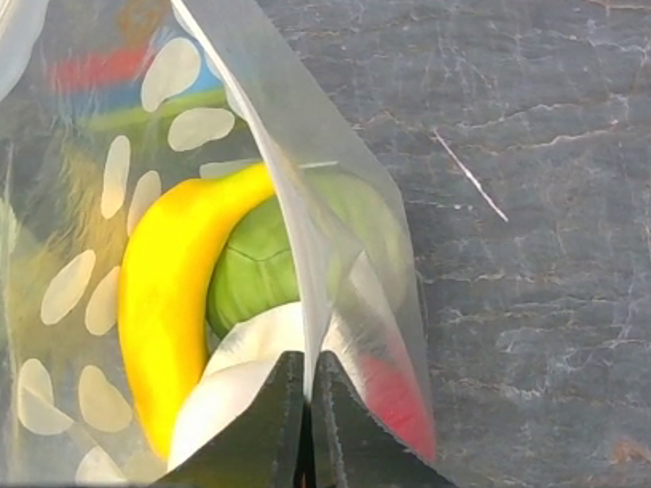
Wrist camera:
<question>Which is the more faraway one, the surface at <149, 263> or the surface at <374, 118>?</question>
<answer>the surface at <374, 118></answer>
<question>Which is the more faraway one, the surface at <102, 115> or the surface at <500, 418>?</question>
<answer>the surface at <500, 418></answer>
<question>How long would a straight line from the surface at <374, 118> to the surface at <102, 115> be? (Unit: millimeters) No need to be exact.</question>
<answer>approximately 226 millimetres</answer>
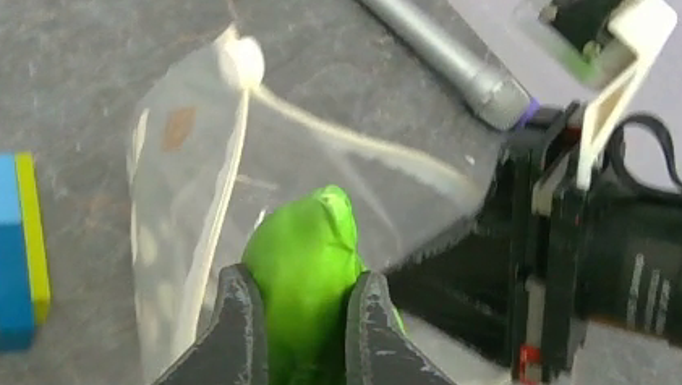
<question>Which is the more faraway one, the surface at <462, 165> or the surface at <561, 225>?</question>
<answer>the surface at <462, 165></answer>
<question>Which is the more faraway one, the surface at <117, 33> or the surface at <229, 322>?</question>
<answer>the surface at <117, 33></answer>
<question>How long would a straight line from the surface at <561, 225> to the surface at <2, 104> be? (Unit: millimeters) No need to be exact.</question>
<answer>approximately 377 millimetres</answer>
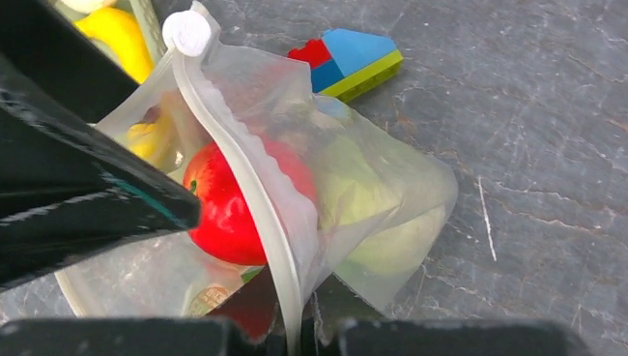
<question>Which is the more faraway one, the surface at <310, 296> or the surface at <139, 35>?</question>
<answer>the surface at <139, 35></answer>
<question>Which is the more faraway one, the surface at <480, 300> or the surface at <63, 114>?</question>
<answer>the surface at <480, 300></answer>
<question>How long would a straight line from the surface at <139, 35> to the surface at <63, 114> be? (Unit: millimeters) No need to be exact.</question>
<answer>approximately 253 millimetres</answer>
